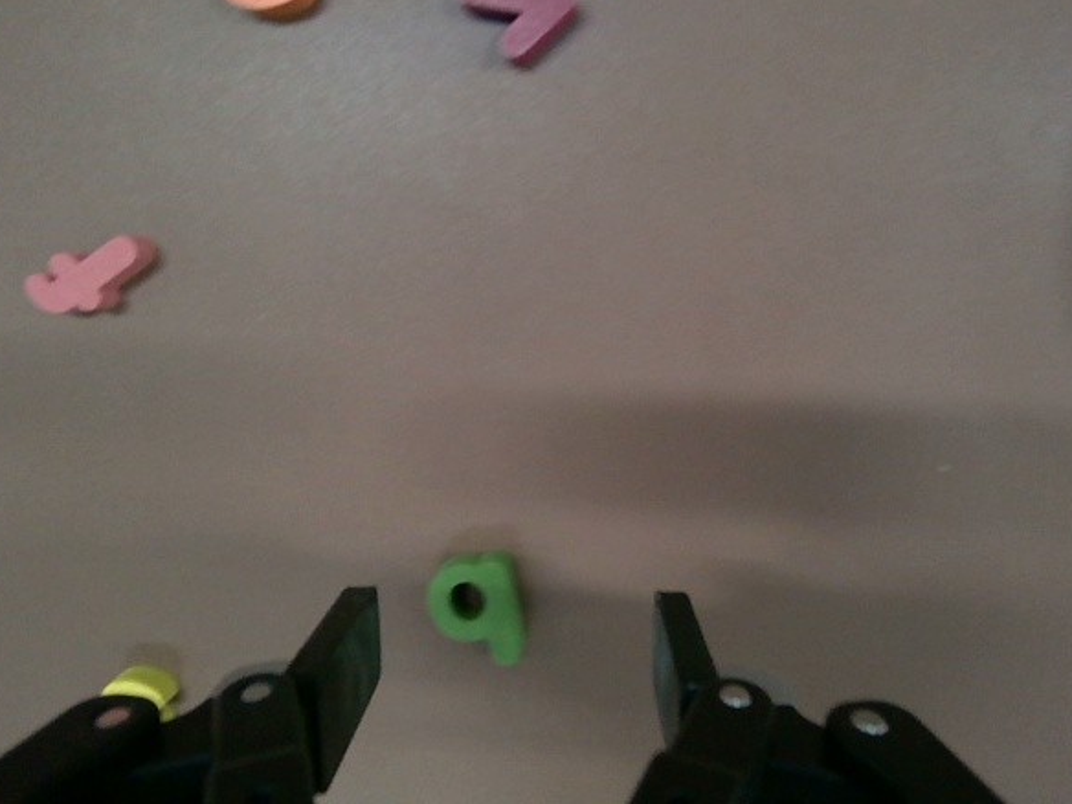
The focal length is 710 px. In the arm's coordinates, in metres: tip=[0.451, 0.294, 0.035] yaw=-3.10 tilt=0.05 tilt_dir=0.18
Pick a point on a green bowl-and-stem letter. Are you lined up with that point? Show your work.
Green bowl-and-stem letter: at (474, 606)
Where the gripper would land: (535, 552)
Offset right in the image ≈ -0.018 m
Offset up in the image ≈ -0.016 m
Image right, in the arm's axes = (cos(yaw), sin(yaw)) = (cos(-3.10), sin(-3.10)) = (-0.999, -0.042)
Image up, in the arm's axes = (-sin(yaw), cos(yaw)) = (0.042, -0.999)
Move = offset right · image right + offset up · image up = -0.018 · (-0.999, -0.042) + (-0.016) · (0.042, -0.999) = (0.017, 0.017) m
New position = tip + move = (0.451, 0.294) + (0.017, 0.017) = (0.468, 0.311) m
Distance to move = √(0.017² + 0.017²) = 0.024 m
Lined up (within 0.02 m)? 0.024 ≥ 0.02, so no
